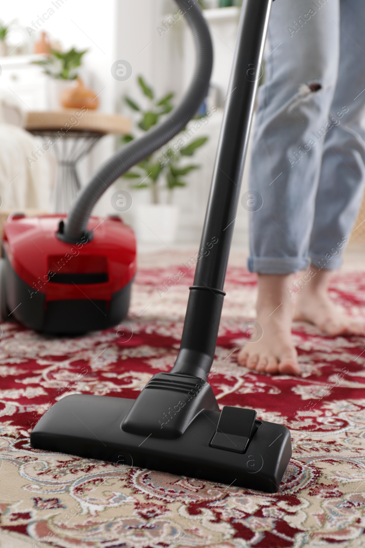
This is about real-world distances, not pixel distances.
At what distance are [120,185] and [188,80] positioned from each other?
3.39ft

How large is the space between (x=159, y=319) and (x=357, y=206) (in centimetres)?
52

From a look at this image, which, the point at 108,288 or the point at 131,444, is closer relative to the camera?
the point at 131,444

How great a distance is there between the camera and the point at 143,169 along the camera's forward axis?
11.7 ft

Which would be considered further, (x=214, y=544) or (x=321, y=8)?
(x=321, y=8)

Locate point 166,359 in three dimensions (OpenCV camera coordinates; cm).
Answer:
(-3, 15, 86)

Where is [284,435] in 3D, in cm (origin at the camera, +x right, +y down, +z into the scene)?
(9, 15, 46)

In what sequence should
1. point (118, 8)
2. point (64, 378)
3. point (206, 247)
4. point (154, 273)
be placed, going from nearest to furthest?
point (206, 247)
point (64, 378)
point (154, 273)
point (118, 8)

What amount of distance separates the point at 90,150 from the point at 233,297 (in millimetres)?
2172

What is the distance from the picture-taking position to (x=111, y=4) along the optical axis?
11.3 ft

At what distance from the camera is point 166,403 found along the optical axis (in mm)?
480

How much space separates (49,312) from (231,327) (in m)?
0.40

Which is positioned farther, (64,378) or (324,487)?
(64,378)

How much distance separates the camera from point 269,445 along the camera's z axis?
1.47 ft

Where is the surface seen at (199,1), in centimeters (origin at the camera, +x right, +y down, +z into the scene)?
(13, -201, 370)

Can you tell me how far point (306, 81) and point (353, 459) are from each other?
0.59 m

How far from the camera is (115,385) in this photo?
0.71 m

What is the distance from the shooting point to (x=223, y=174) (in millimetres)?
578

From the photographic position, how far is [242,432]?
46 cm

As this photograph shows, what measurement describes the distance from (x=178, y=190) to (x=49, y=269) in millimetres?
3057

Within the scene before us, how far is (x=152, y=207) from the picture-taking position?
11.6ft

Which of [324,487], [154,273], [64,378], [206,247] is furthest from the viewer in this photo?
[154,273]

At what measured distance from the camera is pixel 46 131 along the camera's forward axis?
2724 mm
